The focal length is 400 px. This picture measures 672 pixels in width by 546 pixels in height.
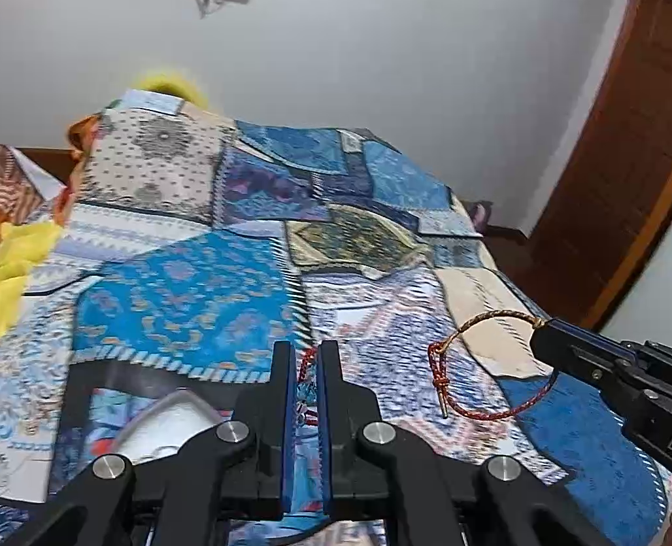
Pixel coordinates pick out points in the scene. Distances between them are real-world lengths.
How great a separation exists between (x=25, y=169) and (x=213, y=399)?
2.733 ft

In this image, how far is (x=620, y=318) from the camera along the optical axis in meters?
1.166

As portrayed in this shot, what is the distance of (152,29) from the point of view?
44.08 inches

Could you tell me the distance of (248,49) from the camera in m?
1.288

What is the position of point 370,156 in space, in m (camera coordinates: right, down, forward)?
(0.083, -0.269, 0.905)

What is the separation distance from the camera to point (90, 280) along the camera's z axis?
1.121ft

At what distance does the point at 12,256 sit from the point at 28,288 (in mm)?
110

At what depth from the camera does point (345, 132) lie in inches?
37.47

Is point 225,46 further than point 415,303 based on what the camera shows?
Yes

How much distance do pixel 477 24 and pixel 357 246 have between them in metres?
1.474

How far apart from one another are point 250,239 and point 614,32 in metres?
2.347

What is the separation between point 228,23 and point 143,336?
1316mm

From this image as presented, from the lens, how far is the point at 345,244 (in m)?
0.582

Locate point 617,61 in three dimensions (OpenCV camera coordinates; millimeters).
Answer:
(1564, -1109, 1561)

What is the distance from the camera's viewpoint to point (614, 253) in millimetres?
1623

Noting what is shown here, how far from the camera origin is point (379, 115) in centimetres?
162.0

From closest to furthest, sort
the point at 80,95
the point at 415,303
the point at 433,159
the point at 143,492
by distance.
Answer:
1. the point at 143,492
2. the point at 415,303
3. the point at 80,95
4. the point at 433,159

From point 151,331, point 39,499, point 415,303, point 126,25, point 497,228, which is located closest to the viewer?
point 39,499

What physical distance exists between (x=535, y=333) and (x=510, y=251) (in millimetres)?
2287

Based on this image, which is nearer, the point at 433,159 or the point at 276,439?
the point at 276,439

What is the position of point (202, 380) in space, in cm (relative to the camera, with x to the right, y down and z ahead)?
(-11.0, 9.1, 31.5)

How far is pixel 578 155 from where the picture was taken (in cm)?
189.6

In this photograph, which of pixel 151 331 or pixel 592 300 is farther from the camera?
pixel 592 300
